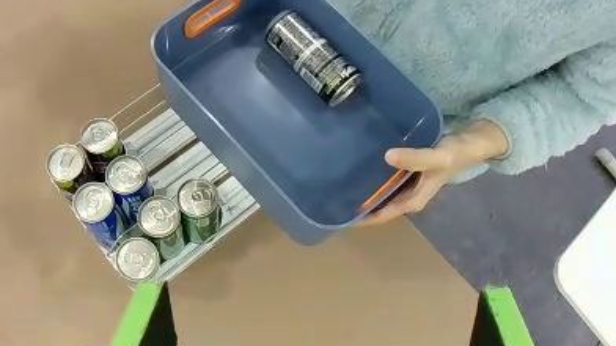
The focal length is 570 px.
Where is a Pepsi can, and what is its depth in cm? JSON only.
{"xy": [128, 178], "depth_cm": 66.6}
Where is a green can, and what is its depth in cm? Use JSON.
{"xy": [197, 194], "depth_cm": 67.3}
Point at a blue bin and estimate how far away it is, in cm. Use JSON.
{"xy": [305, 154], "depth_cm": 62.1}
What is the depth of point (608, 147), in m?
2.06
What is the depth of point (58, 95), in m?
0.85
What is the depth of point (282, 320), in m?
0.76
